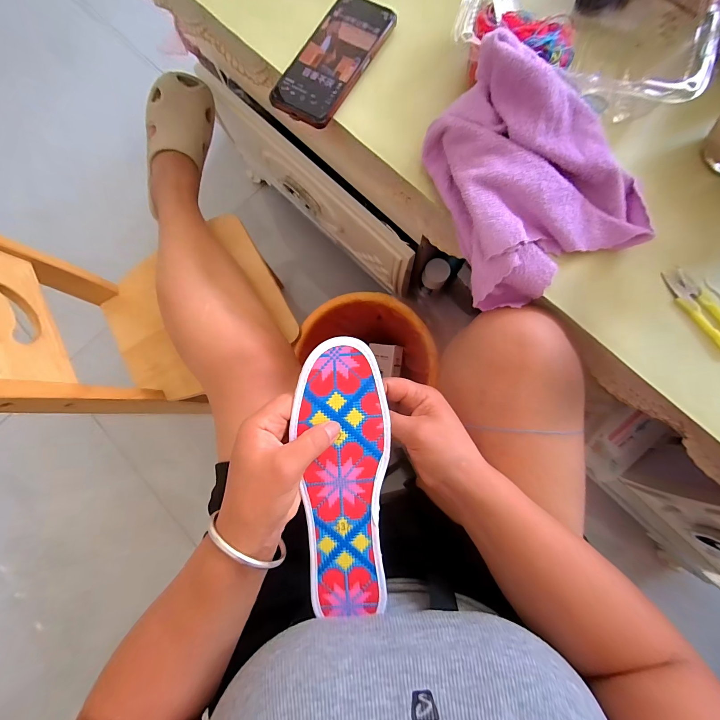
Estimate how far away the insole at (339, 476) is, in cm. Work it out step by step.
Opposite edges: (340, 335), (339, 616)
True size ~ 24.0 cm
Apparent size = sqrt((340 - 339)**2 + (616 - 335)**2) = 281 px
Focal length ~ 320 px
Distance = focal length * true size / apparent size = 320 * 24.0 / 281 = 27.3 cm
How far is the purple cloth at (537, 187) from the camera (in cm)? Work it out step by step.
Opposite edges: (497, 28), (615, 250)
True size ~ 24.1 cm
Apparent size = sqrt((615 - 497)**2 + (250 - 28)**2) = 251 px
Distance = focal length * true size / apparent size = 320 * 24.1 / 251 = 30.7 cm
